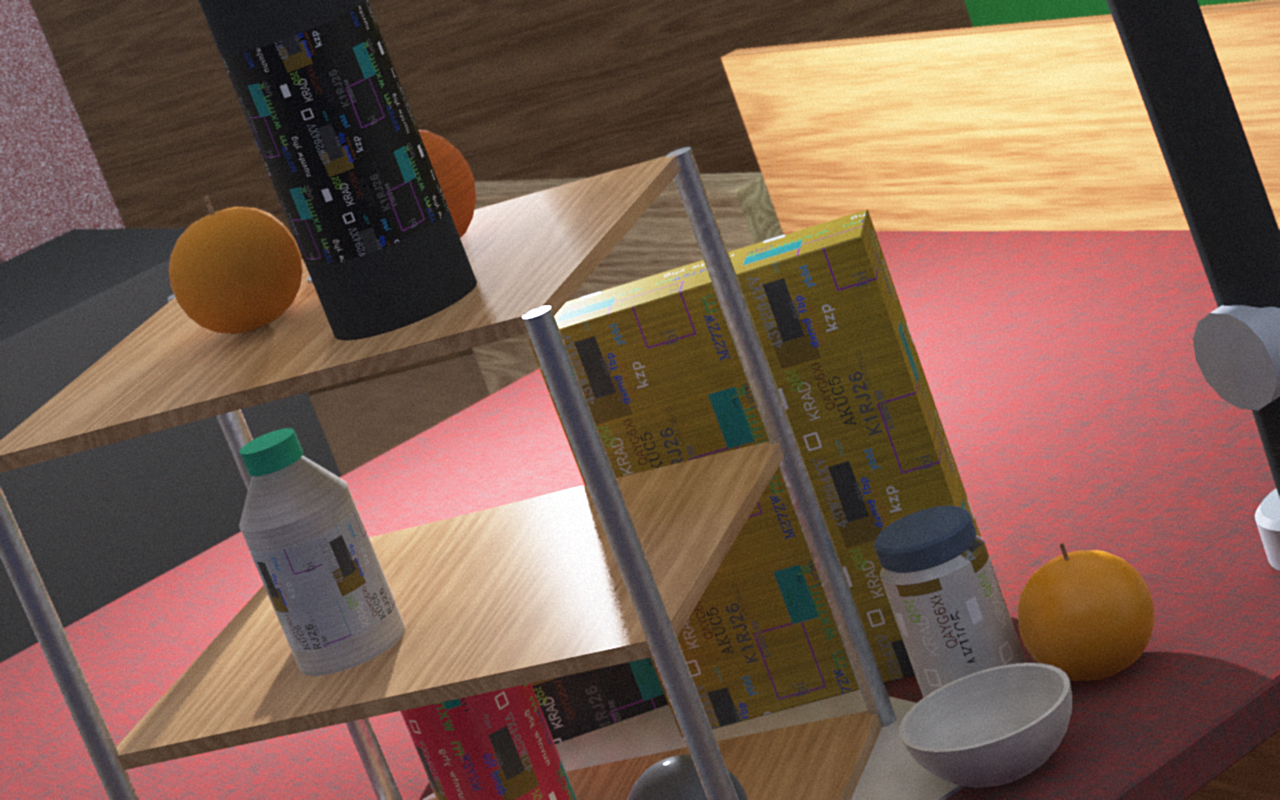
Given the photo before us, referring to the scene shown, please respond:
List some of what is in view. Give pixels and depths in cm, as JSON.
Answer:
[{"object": "bottle", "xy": [315, 559], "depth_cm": 151.0}, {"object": "bowl", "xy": [990, 717], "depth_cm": 160.2}]

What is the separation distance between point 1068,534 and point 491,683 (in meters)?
0.535

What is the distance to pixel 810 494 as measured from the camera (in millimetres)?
1636

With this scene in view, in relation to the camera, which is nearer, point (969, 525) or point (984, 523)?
point (969, 525)

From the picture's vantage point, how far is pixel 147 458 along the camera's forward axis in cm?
286.1

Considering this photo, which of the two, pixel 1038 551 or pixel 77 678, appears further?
pixel 1038 551

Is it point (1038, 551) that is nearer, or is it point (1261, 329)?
point (1261, 329)

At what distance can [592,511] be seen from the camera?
1629 millimetres

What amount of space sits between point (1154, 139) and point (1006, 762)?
0.949m

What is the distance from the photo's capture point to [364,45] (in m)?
1.407

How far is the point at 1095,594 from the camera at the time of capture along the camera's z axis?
1.603 meters

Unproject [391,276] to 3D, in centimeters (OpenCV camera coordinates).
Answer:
(-12.0, -6.0, 142.3)

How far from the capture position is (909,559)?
1.614 m

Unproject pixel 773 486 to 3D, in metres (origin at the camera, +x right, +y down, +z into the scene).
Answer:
(0.077, 0.050, 1.700)

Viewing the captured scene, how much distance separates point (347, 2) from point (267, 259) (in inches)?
6.66

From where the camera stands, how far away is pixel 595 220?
150.1 cm

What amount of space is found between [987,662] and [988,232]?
999mm

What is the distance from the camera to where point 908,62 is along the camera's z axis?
100.99 inches
